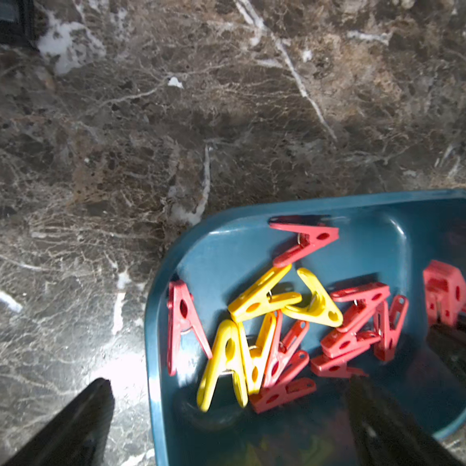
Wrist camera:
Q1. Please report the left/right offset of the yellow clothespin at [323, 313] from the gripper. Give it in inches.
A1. 2.9 right

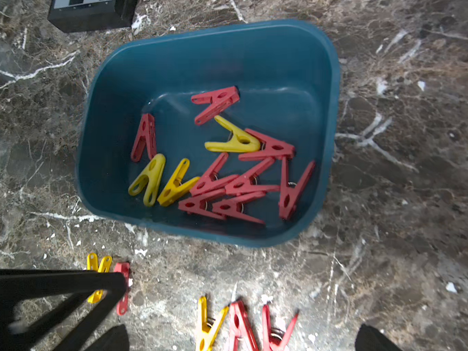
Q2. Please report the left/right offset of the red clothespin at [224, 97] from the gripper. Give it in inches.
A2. 0.8 left

